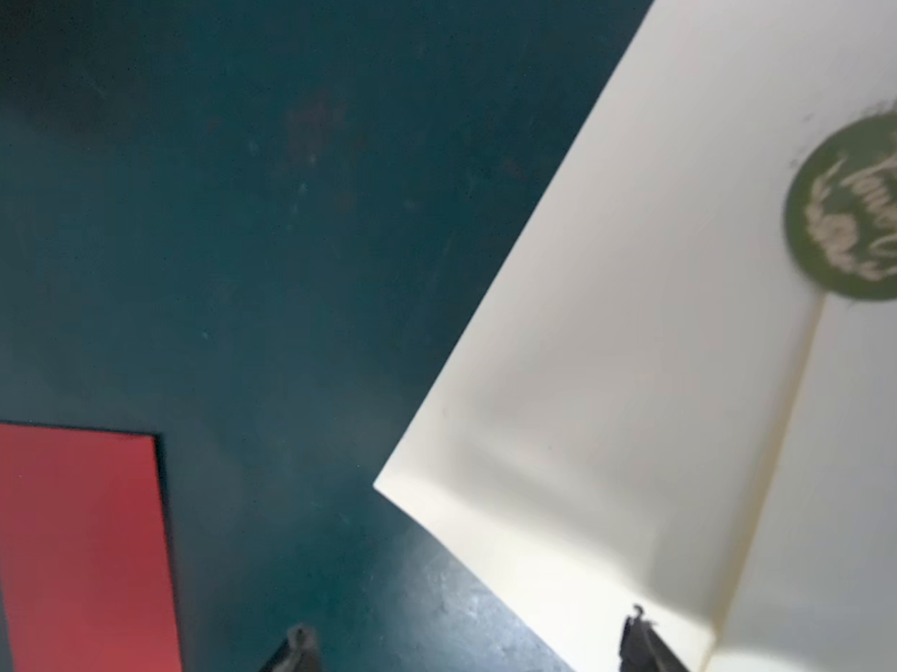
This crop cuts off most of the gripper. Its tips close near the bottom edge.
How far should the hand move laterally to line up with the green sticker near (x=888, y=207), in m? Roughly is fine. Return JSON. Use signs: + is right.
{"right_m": 0.07}
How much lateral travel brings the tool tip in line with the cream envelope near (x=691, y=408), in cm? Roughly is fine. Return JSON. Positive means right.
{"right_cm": 5}
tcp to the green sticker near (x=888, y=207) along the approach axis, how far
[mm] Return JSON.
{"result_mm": 25}
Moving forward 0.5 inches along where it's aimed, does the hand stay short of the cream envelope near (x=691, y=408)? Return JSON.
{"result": true}
